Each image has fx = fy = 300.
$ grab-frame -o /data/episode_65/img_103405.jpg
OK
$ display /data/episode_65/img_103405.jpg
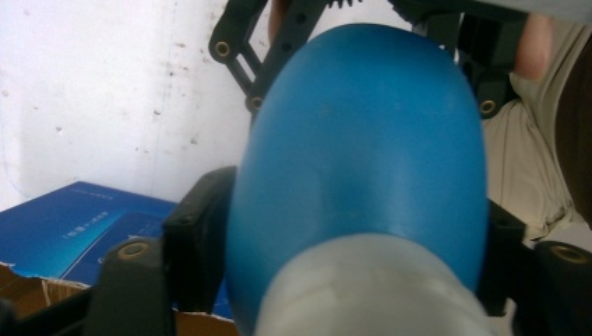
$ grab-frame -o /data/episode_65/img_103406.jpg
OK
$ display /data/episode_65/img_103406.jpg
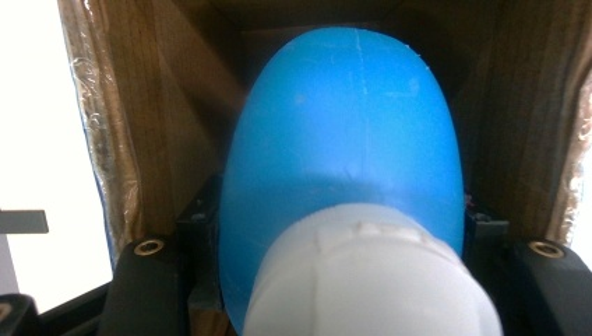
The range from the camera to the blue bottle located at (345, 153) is 0.068 meters.
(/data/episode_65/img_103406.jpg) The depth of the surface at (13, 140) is 0.246 meters.
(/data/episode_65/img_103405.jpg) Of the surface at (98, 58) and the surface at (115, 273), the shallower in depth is the surface at (115, 273).
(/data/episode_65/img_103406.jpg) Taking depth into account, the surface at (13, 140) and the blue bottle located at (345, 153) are 0.302 meters apart.
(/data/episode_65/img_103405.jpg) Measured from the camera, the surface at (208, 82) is 0.333 meters away.
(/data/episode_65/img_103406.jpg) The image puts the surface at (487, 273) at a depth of 0.076 meters.
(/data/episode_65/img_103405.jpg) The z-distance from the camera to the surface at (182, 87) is 0.335 meters.
